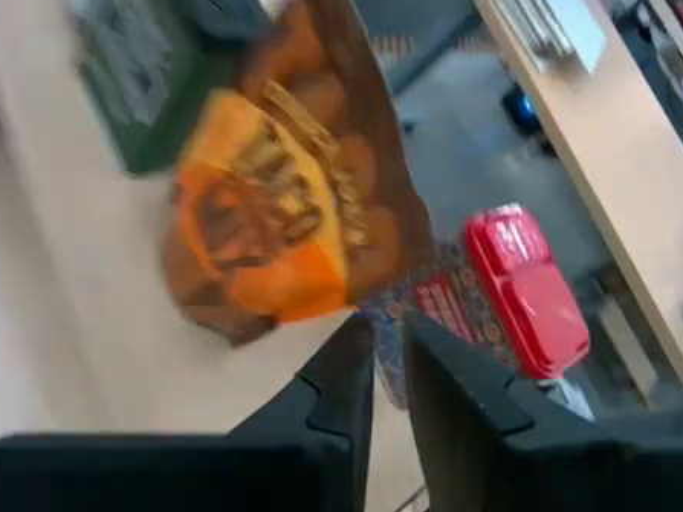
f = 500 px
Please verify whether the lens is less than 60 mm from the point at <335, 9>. No
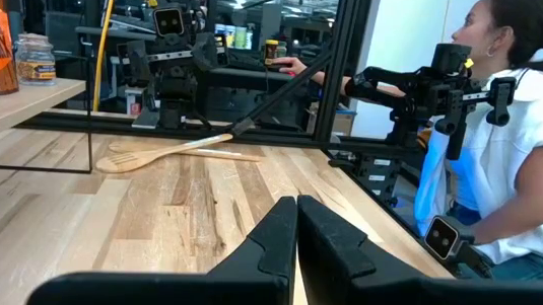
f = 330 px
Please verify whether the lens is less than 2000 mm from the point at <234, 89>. Yes
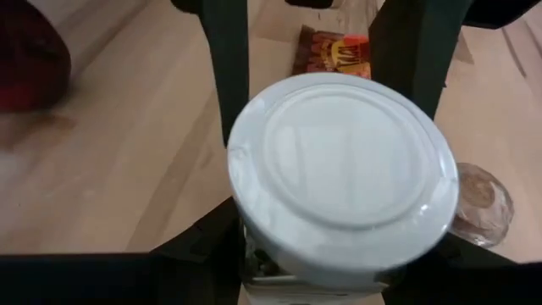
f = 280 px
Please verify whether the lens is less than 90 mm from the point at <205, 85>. No
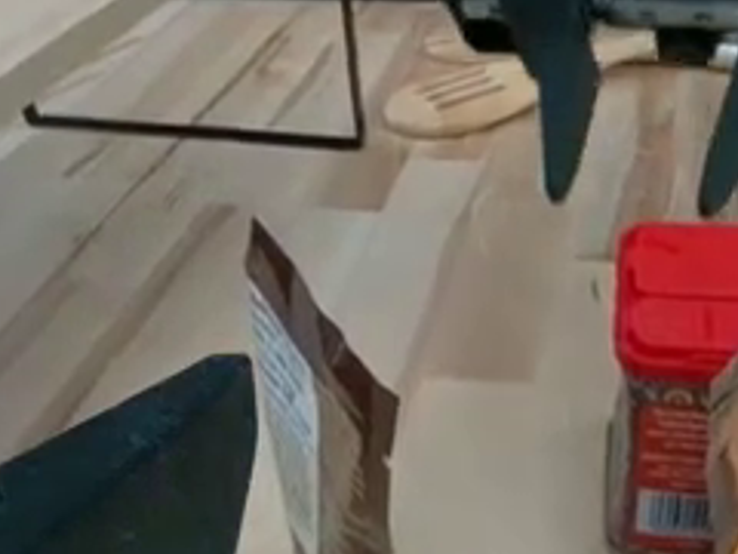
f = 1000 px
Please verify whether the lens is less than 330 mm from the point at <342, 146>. No
